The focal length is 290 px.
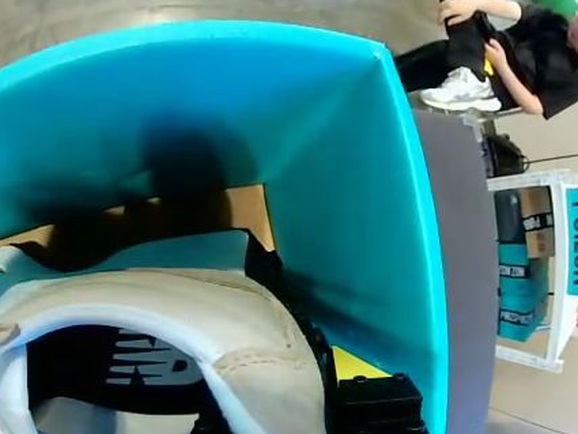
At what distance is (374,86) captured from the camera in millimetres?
82

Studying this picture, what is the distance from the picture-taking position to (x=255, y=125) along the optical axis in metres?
0.111

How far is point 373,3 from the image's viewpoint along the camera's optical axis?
4.471 ft

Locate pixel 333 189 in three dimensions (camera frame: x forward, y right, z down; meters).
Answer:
(0.117, 0.018, -0.011)

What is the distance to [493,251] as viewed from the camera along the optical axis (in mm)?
328

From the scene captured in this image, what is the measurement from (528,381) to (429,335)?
185.7 centimetres

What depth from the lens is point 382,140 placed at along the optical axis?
0.279 ft

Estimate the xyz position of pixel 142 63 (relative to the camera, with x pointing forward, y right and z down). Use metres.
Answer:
(0.058, -0.037, -0.039)

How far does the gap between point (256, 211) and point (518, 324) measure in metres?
1.323

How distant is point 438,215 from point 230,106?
0.875 feet

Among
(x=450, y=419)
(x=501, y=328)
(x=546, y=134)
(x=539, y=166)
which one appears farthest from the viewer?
(x=539, y=166)

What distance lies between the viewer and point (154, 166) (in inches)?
4.82

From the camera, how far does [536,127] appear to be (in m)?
1.242

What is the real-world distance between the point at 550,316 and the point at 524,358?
352 mm

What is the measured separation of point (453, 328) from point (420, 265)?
284mm

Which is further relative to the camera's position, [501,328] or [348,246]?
[501,328]

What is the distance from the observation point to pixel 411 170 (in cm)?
7.8

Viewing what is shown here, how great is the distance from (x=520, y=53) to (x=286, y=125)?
124.7cm

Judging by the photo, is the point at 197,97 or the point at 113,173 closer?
the point at 197,97

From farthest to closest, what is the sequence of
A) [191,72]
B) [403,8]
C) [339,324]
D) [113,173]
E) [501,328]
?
[403,8] → [501,328] → [339,324] → [113,173] → [191,72]

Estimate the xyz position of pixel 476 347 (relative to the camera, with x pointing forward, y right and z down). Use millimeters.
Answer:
(305, 260, 178)

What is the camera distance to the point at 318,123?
11.1 cm

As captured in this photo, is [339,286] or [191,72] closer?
[191,72]
